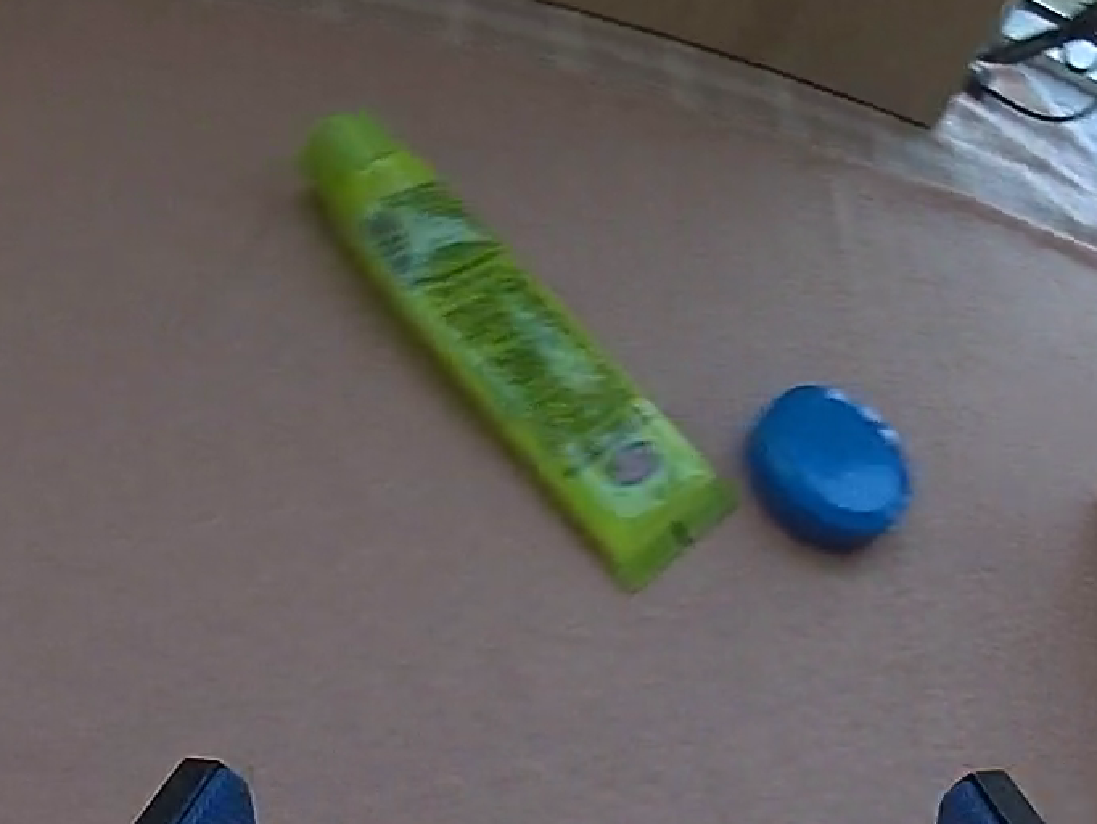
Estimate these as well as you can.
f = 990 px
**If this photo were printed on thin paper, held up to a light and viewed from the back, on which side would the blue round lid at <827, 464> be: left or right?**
left

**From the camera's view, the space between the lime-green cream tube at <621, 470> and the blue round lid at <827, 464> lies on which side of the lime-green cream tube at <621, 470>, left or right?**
right

